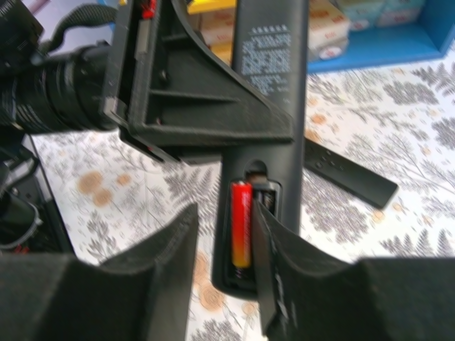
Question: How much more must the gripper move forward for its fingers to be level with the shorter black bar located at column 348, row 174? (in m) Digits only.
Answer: 0.141

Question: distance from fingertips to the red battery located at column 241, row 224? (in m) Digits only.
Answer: 0.013

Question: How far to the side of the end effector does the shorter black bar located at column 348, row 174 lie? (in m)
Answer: right 0.151

